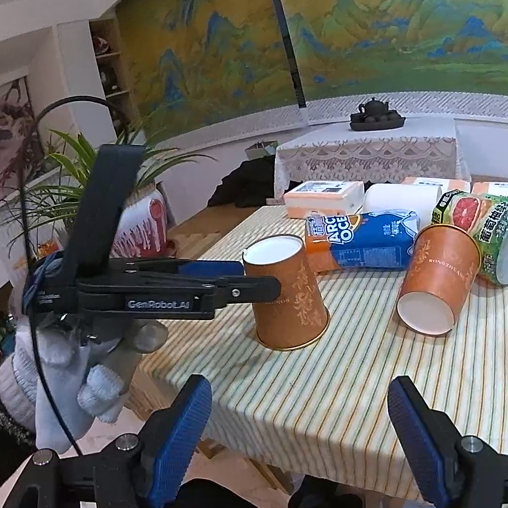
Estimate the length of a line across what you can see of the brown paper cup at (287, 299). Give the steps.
Physical size ~ 10.2 cm
Edges: (275, 236), (297, 348)
Apparent size = sqrt((297 - 275)**2 + (348 - 236)**2) = 114 px
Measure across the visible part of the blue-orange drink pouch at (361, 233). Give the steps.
Physical size ~ 5.8 cm
Edges: (361, 214), (363, 266)
Apparent size = sqrt((363 - 361)**2 + (266 - 214)**2) = 52 px
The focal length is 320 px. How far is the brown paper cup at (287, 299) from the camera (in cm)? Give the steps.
Distance from the camera = focal length * physical size / apparent size = 320 * 10.2 / 114 = 28.6 cm
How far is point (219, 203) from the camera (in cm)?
175.4
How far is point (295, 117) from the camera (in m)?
1.700
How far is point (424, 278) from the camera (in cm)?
24.1
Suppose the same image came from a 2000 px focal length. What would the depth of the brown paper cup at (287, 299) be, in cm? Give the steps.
Distance from the camera = focal length * physical size / apparent size = 2000 * 10.2 / 114 = 178.9 cm
